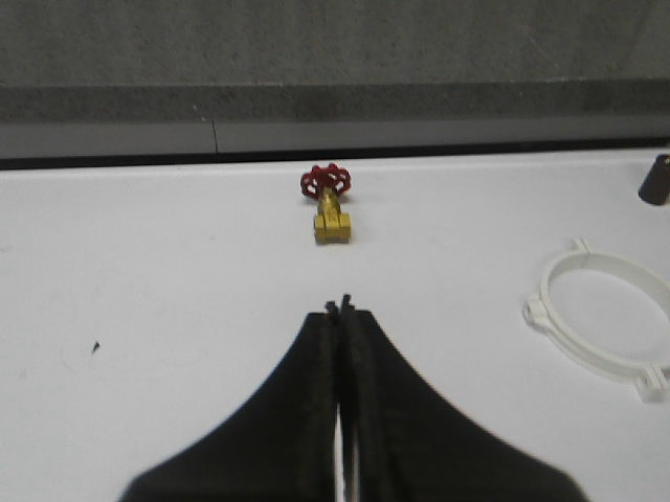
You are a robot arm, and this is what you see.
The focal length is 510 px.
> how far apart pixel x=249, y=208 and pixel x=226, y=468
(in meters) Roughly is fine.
About 0.48 m.
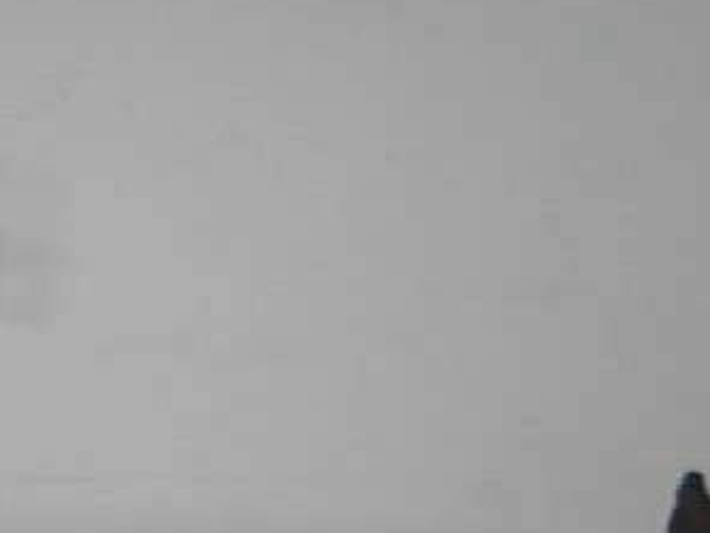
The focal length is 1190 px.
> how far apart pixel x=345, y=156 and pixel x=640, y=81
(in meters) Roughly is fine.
About 0.09 m.
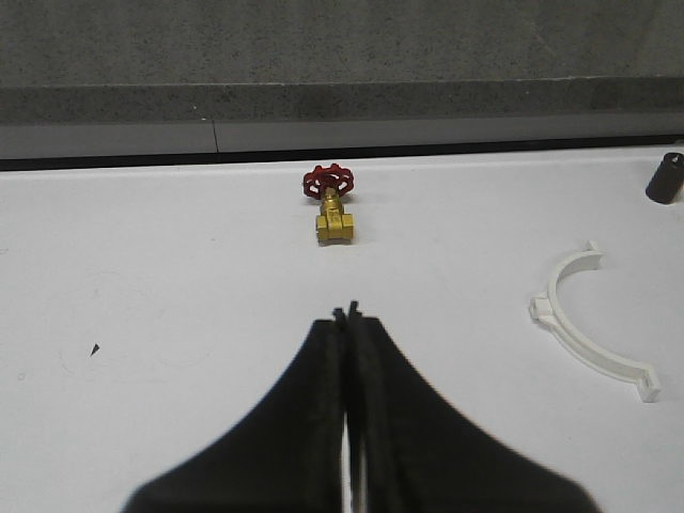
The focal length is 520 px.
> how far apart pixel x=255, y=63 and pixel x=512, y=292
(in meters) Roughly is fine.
About 0.34 m.
